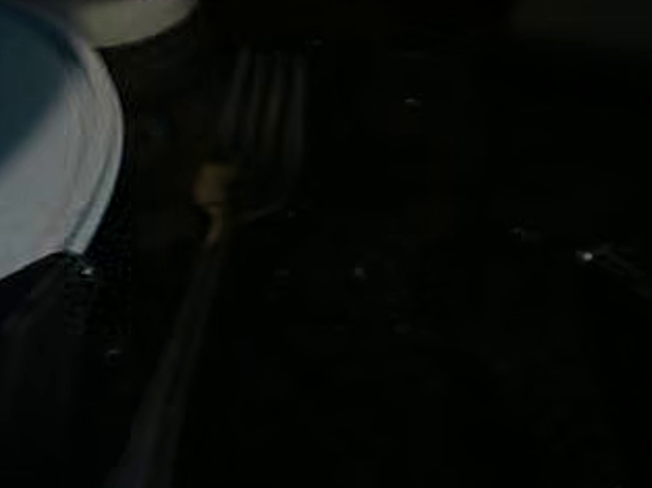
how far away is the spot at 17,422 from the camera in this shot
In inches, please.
3.0 inches
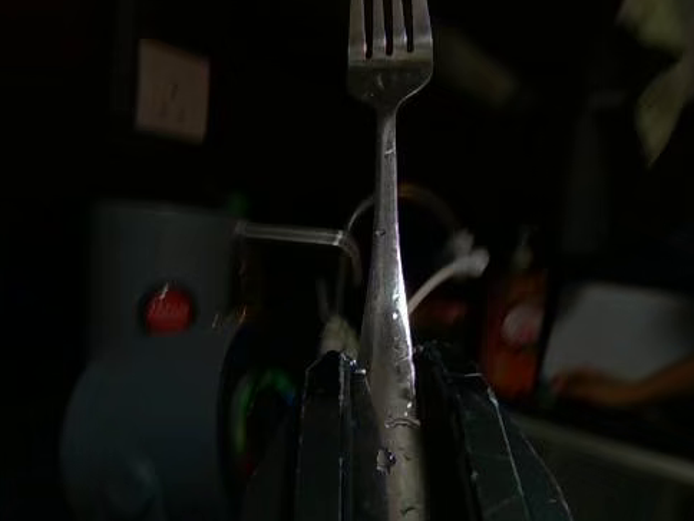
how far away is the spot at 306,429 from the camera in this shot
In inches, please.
3.1 inches
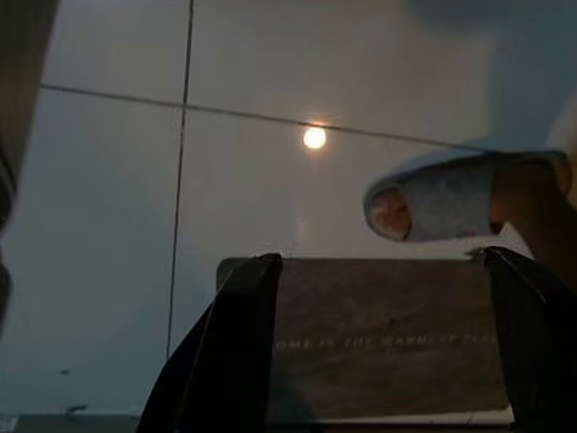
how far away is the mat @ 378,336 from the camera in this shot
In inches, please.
32.0 inches
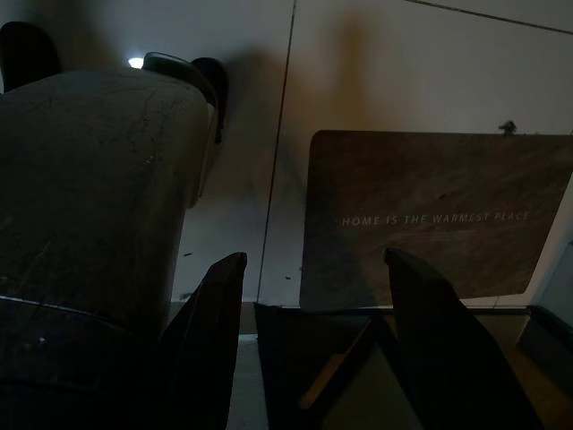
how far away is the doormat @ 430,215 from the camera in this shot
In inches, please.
27.3 inches
